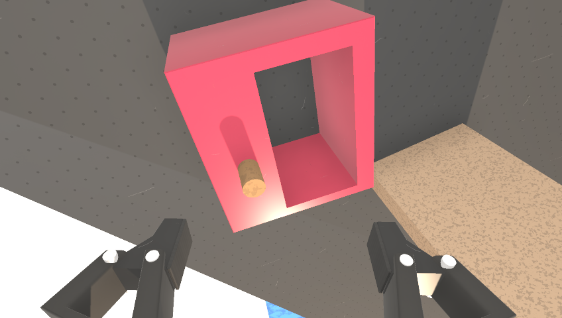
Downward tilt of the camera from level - 53°
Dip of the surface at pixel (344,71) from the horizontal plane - 90°
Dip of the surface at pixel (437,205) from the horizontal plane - 90°
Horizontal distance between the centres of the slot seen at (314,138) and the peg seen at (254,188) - 4.3 cm
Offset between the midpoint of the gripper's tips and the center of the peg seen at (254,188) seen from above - 0.9 cm
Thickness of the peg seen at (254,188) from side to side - 1.3 cm
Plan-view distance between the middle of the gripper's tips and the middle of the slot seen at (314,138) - 3.7 cm
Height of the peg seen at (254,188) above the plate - 1.9 cm
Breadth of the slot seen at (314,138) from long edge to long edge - 5.2 cm
